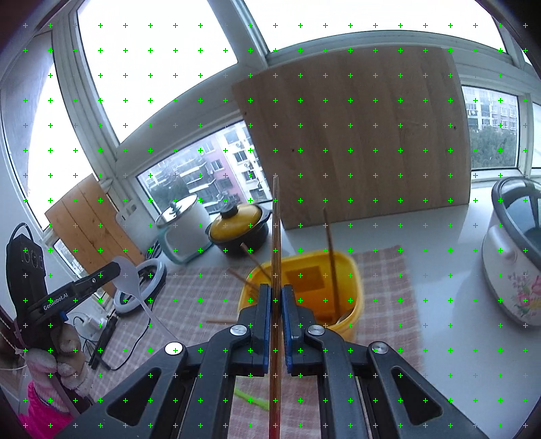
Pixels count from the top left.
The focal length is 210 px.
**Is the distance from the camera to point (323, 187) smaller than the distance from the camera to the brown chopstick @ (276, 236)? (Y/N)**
N.

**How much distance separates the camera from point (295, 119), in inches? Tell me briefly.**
Point (295, 119) is at a depth of 16.3 in.

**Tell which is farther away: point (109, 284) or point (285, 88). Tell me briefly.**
For point (109, 284) versus point (285, 88), the deeper object is point (109, 284).

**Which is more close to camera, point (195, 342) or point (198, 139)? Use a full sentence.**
From the camera's viewpoint, the closer of point (195, 342) and point (198, 139) is point (195, 342).

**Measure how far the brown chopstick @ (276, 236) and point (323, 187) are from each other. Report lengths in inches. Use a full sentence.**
A string stretched from the brown chopstick @ (276, 236) to point (323, 187) would measure 15.3 in.

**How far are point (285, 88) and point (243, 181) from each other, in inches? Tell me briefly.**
Between point (285, 88) and point (243, 181), the distance is 14.5 in.

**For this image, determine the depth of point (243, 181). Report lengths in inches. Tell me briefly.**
The scene depth at point (243, 181) is 27.2 in.

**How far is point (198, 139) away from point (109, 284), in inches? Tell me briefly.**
From point (198, 139) to point (109, 284) it is 24.9 in.

